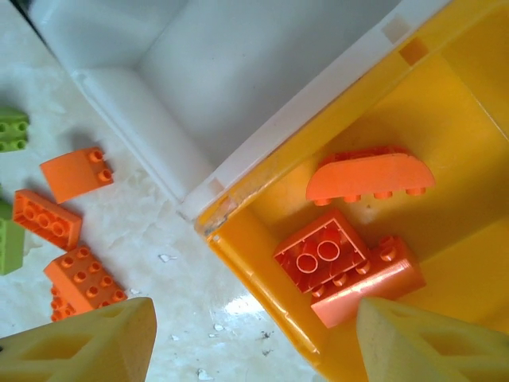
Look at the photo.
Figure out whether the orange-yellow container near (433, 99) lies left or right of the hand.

right

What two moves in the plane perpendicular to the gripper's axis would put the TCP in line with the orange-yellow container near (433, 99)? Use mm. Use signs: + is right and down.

98, -45

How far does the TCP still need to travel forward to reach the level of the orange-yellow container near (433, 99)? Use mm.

106

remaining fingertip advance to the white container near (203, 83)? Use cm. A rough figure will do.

15

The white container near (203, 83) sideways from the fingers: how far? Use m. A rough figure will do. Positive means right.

-0.03

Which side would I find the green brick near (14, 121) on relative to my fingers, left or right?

left

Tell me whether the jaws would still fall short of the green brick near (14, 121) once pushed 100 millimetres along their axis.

Yep

